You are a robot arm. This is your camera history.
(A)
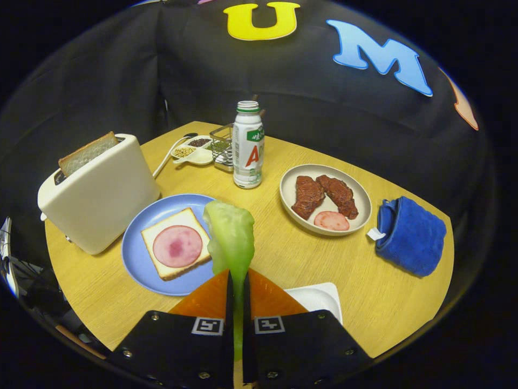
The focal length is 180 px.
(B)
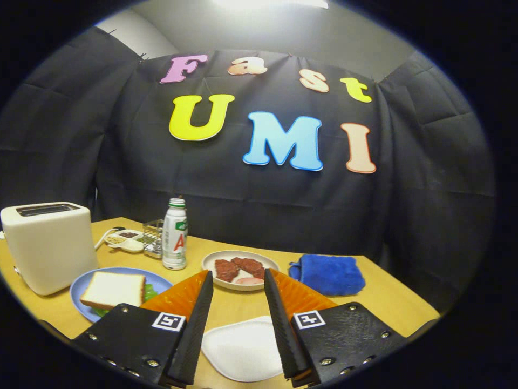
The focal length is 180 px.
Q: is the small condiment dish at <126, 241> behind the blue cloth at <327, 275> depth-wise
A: yes
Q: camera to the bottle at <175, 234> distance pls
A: 38.5 cm
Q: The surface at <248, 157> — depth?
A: 76.3 cm
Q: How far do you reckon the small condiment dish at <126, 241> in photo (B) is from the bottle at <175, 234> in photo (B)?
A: 24.5 cm
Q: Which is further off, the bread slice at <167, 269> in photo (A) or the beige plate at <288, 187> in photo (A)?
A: the beige plate
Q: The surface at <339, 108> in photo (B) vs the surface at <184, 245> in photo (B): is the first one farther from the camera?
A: yes
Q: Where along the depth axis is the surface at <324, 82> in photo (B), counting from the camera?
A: 79.8 cm
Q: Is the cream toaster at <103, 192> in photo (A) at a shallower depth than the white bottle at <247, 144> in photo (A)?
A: yes
